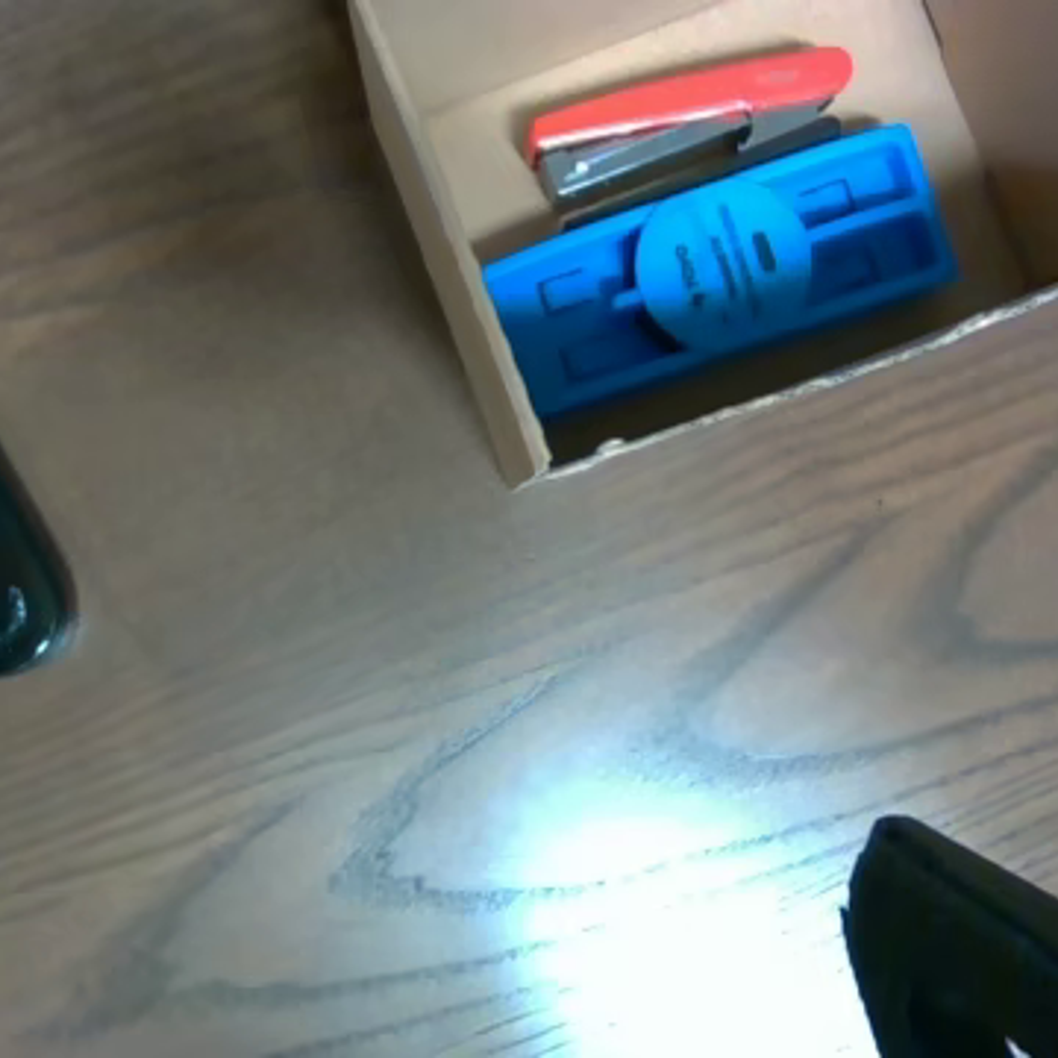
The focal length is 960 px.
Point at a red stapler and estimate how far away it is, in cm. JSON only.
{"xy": [633, 133], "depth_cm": 30.2}
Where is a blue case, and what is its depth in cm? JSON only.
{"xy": [789, 248], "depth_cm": 29.1}
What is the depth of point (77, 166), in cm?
33.0
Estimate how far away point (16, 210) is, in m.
0.33
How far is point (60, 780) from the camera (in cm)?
32.9
